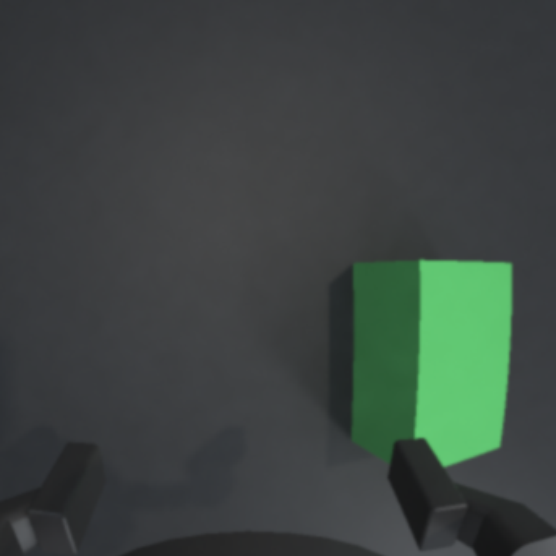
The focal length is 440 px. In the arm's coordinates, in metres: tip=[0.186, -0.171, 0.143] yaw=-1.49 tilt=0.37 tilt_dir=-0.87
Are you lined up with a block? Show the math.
Block: pixel (430, 355)
Where the gripper would land: (195, 400)
Offset right in the image ≈ 0.076 m
Offset up in the image ≈ 0.020 m
Image right, in the arm's axes = (cos(yaw), sin(yaw)) = (cos(-1.49), sin(-1.49)) = (0.081, -0.997)
Image up, in the arm's axes = (-sin(yaw), cos(yaw)) = (0.997, 0.081)
Move = offset right · image right + offset up · image up = 0.076 · (0.081, -0.997) + 0.020 · (0.997, 0.081) = (0.026, -0.074) m
Target = tip + move = (0.186, -0.171) + (0.026, -0.074) = (0.212, -0.245) m
Distance to move = √(0.026² + (-0.074)²) = 0.078 m
Lined up (within 0.02 m)? 0.078 ≥ 0.02, so no
